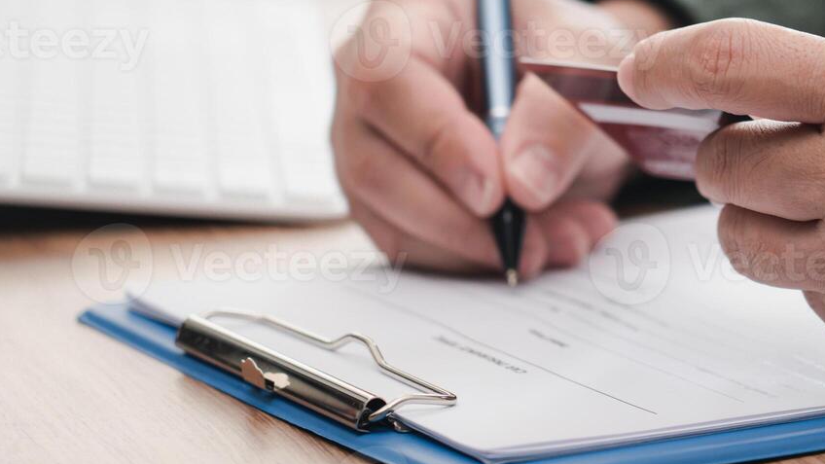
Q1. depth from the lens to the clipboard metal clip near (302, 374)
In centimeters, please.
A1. 49.5 centimeters.

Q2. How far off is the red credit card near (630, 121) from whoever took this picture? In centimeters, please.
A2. 54.9 centimeters.

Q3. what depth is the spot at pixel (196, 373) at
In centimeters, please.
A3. 52.4 centimeters.

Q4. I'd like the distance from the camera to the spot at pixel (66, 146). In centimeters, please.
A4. 68.5 centimeters.

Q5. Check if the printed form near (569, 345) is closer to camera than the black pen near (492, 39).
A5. Yes.

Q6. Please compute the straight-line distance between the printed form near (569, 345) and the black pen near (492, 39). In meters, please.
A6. 0.153 meters.

